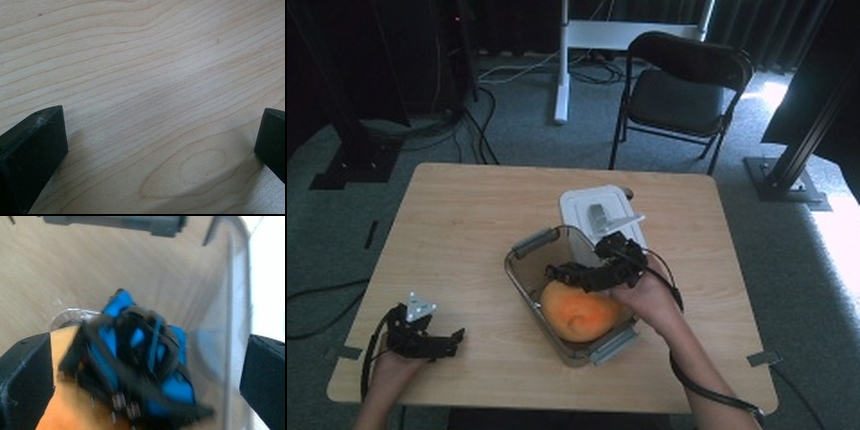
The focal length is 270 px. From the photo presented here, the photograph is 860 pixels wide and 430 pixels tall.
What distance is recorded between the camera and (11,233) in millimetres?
199

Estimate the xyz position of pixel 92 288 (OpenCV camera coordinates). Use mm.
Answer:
(-53, -36, 278)

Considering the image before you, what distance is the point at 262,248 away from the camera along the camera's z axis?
0.308 meters

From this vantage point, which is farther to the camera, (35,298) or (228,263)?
(35,298)

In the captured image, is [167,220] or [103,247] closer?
[167,220]

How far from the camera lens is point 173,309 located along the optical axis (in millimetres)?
270

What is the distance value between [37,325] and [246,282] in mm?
199

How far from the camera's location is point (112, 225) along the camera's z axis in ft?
0.592

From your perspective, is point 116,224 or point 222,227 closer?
point 222,227

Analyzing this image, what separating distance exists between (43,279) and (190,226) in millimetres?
176

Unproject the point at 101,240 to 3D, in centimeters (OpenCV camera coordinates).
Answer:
(-4.3, -8.6, 28.2)

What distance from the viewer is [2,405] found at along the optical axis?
0.198 feet

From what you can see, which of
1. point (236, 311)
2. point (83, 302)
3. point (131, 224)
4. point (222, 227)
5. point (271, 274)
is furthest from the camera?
point (271, 274)

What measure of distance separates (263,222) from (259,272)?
0.071m

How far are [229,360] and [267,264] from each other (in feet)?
0.715

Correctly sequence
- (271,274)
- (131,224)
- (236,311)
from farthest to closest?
(271,274) → (131,224) → (236,311)

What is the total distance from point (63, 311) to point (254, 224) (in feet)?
0.782

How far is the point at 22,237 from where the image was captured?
21.5 centimetres

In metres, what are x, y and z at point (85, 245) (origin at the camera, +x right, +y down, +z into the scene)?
(-0.062, -0.084, 0.290)

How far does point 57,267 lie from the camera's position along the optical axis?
0.941ft

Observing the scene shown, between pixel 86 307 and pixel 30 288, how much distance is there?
0.219ft

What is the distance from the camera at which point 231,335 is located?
125 mm

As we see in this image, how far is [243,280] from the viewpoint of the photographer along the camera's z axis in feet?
0.449
